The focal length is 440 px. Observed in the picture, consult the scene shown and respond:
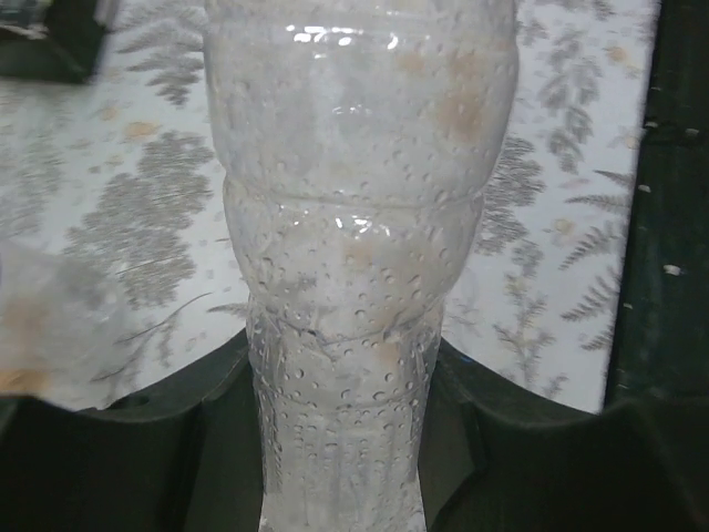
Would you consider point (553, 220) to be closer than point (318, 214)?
No

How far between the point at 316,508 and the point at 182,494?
2.03 inches

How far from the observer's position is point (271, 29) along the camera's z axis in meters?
0.065

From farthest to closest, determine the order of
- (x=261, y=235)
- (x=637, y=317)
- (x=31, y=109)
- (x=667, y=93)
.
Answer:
(x=31, y=109), (x=667, y=93), (x=637, y=317), (x=261, y=235)

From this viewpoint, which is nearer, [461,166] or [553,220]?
[461,166]

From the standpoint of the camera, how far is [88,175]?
289 millimetres

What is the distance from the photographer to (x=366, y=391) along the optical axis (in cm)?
9.0

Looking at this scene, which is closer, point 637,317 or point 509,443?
point 509,443

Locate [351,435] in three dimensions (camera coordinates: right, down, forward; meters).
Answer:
(0.001, 0.036, 0.095)

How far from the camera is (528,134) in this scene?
27.7cm

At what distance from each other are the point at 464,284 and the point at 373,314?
0.188 metres

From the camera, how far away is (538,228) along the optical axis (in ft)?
0.863

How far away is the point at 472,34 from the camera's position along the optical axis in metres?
0.068

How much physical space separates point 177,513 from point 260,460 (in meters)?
0.043

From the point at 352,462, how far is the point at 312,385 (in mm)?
24

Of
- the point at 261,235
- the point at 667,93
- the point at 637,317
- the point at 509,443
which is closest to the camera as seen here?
the point at 509,443

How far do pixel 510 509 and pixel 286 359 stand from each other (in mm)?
48

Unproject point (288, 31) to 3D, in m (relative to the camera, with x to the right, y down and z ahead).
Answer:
(-0.009, -0.036, 0.065)

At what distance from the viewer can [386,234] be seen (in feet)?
0.251

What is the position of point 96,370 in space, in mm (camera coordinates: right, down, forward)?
(-151, 61, 261)

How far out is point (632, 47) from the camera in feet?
0.937

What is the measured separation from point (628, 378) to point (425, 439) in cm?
20.5

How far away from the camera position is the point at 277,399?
0.095m
